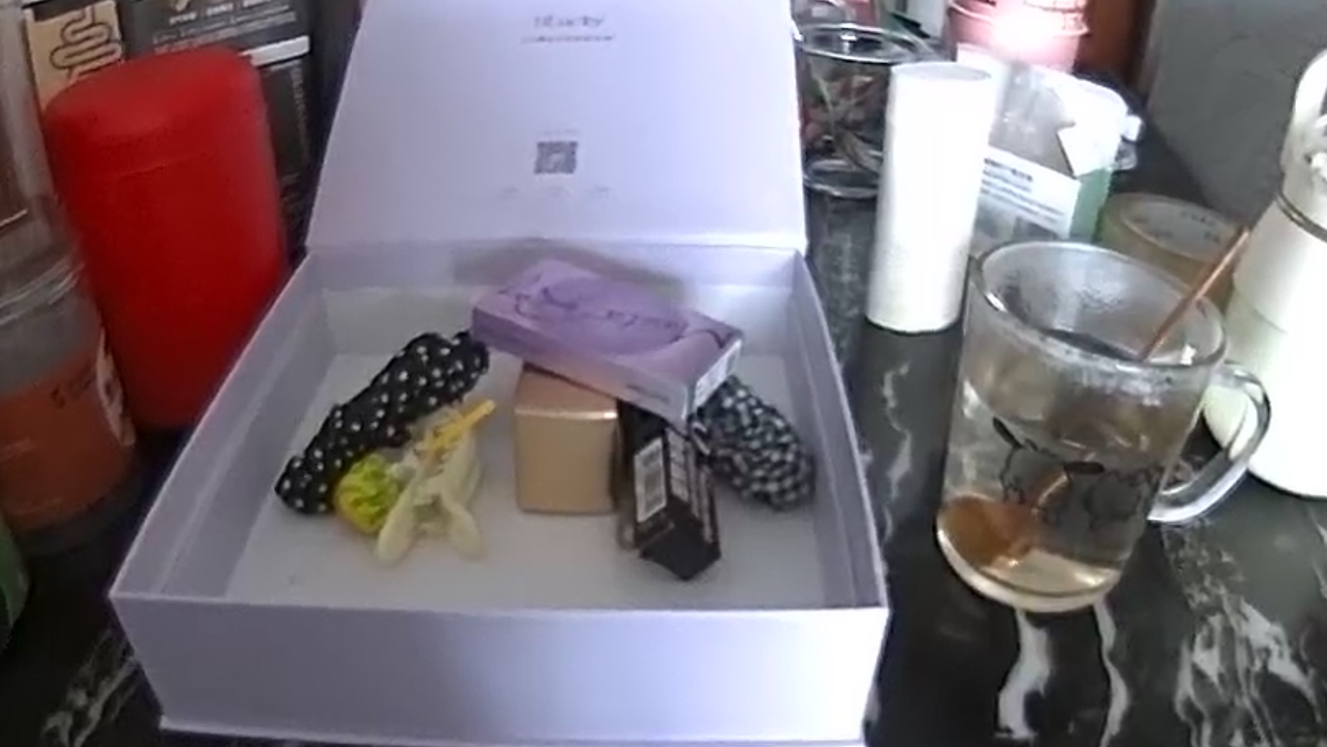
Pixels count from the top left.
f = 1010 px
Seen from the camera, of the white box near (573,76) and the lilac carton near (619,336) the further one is the white box.
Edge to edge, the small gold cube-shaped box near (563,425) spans 3.6 centimetres.
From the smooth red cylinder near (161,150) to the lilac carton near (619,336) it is 19.5 centimetres.
